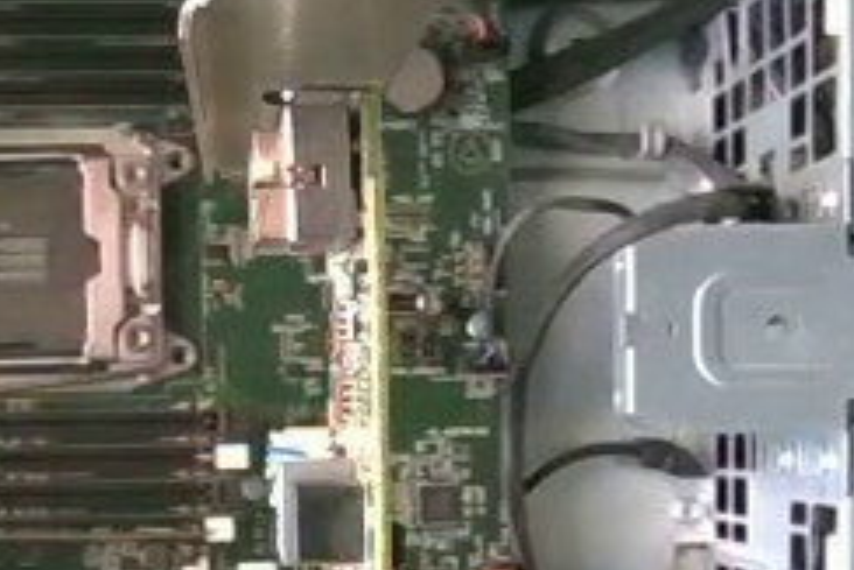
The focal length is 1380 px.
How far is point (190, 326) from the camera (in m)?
0.399
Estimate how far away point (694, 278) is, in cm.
32.2
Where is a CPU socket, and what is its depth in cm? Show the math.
Pixel: (8, 239)
Edges: (11, 127), (16, 386)
Apparent size = √((16 - 11)² + (386 - 127)²) = 259 px
Actual size ≈ 7.4 cm
Depth = focal length × actual size / apparent size = 1380 × 7.4 / 259 = 39.4 cm
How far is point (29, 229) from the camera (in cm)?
39.4
